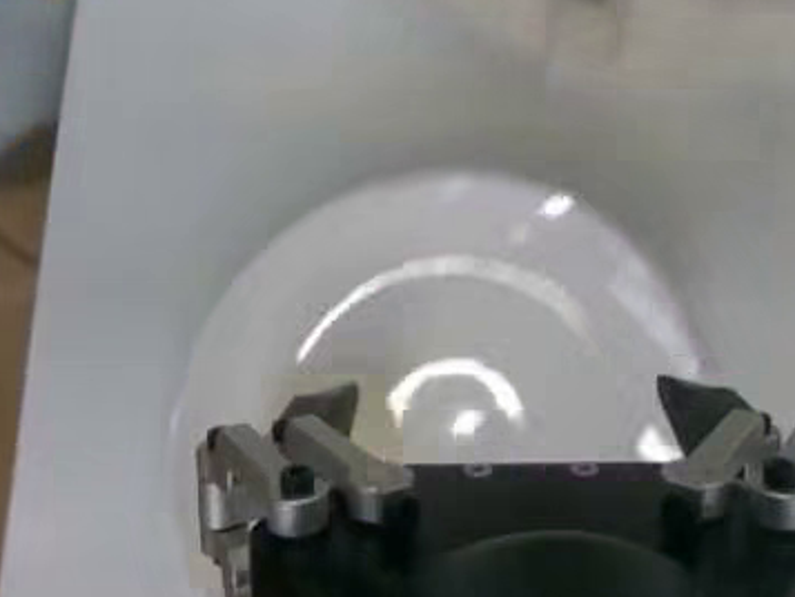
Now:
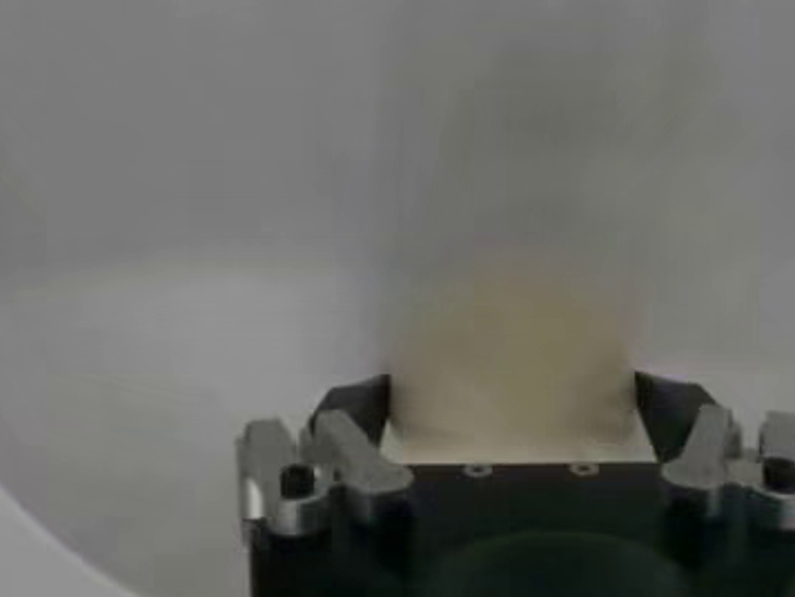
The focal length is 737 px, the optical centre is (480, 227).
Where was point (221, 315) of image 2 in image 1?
hidden
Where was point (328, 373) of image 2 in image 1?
hidden
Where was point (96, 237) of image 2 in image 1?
hidden
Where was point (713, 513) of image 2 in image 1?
on the gripper
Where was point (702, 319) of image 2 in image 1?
hidden
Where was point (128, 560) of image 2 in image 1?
out of view
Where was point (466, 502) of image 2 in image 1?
on the gripper
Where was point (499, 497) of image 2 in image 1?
on the gripper
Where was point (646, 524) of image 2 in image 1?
on the gripper
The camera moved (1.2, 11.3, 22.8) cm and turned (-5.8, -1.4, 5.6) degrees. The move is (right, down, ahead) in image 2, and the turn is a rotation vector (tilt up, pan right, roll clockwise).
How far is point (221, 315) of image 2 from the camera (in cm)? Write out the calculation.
In image 1: hidden, so can't triangulate
Depth by eye ~ 20.9 cm
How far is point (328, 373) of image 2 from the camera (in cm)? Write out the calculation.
In image 1: hidden, so can't triangulate
Depth by eye ~ 21.7 cm
